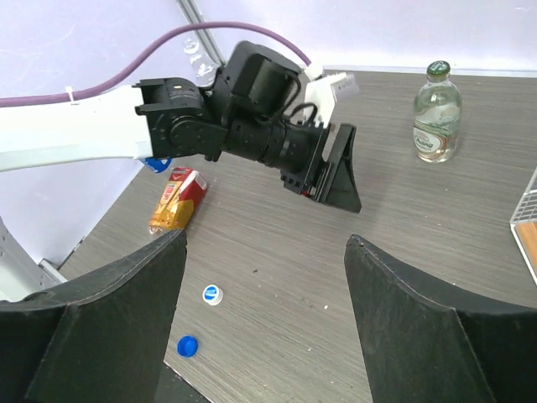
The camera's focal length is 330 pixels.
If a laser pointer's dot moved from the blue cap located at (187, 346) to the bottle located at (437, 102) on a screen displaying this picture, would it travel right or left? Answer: right
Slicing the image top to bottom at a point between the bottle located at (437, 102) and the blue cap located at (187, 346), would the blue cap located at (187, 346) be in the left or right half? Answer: left
